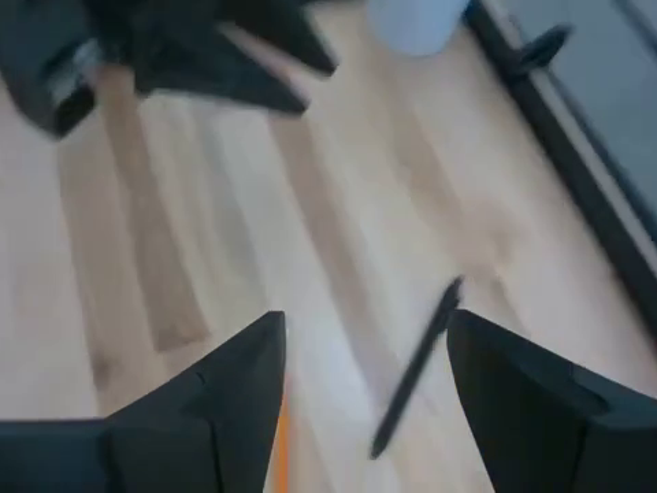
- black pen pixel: (x=418, y=363)
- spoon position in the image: Can't see any spoon
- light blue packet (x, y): No light blue packet in view
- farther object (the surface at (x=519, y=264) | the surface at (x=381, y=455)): The surface at (x=519, y=264)
